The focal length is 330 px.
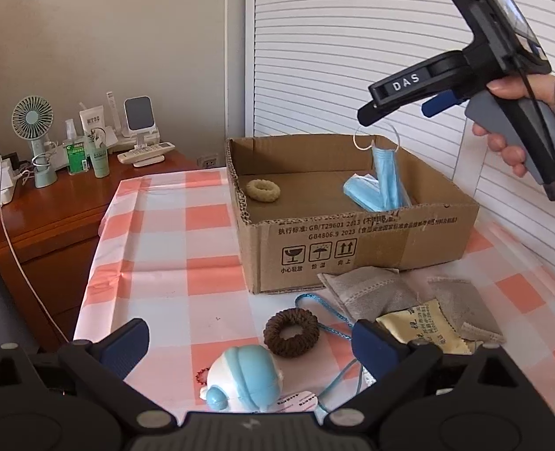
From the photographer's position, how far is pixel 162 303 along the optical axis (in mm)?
280

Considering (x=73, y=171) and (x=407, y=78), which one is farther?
(x=73, y=171)

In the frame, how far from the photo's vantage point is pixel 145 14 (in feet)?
2.47

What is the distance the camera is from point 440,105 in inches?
11.68

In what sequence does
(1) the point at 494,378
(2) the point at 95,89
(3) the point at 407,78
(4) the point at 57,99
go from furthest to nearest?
(2) the point at 95,89, (4) the point at 57,99, (3) the point at 407,78, (1) the point at 494,378

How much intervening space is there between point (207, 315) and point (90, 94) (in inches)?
32.02

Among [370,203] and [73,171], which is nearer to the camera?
[370,203]

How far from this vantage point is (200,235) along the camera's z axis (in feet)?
1.23

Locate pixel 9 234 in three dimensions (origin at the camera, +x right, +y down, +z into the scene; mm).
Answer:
(-480, 9, 447)

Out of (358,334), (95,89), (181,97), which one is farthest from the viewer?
(181,97)

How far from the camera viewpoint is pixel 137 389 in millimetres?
204

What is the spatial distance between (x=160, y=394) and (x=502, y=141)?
13.07 inches

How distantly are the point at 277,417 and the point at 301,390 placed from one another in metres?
0.18

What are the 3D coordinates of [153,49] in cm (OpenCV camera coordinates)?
(-35.3, -52.7, 82.4)

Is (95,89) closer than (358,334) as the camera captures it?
No

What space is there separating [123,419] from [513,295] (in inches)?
15.48

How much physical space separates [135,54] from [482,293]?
0.98 metres

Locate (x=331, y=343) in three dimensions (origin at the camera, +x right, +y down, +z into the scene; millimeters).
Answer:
(45, 96, 255)

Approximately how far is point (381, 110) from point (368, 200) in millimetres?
149

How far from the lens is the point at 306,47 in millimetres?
786

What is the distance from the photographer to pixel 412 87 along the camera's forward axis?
0.21 metres

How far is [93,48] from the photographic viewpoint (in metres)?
0.71

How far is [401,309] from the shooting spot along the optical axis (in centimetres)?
27.8
